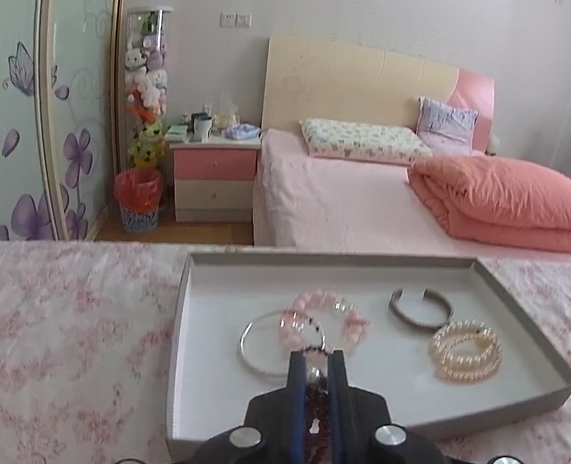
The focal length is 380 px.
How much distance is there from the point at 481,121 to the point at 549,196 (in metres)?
1.22

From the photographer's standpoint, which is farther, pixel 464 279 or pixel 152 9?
pixel 152 9

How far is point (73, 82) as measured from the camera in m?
1.42

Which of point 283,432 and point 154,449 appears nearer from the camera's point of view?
point 283,432

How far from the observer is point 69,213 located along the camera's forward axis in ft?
4.98

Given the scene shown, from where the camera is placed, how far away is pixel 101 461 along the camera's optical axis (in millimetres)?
191

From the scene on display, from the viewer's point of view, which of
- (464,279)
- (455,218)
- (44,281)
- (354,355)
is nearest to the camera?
(354,355)

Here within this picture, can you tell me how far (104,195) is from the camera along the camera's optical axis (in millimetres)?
1995

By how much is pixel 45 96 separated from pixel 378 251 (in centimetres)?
132.8

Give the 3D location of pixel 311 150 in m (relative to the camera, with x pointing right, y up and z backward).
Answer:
(0.121, 0.397, -1.808)

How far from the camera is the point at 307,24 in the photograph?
6.418ft

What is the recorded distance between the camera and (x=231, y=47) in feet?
6.48

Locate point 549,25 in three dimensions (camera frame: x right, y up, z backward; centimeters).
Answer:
(186.7, 159.5, -197.4)

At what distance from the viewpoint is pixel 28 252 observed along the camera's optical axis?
0.40 m

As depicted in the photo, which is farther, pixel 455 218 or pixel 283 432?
pixel 455 218

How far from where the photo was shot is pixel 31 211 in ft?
3.95

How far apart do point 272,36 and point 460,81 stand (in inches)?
46.80

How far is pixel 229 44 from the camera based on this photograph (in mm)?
1970

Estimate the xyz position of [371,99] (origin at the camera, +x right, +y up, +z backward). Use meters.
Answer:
(0.491, 0.795, -2.110)

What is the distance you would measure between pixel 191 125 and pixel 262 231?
35.68 inches

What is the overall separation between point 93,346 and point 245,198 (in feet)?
5.77

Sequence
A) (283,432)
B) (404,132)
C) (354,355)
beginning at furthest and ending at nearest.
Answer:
(404,132), (354,355), (283,432)

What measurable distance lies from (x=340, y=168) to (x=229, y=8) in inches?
45.16
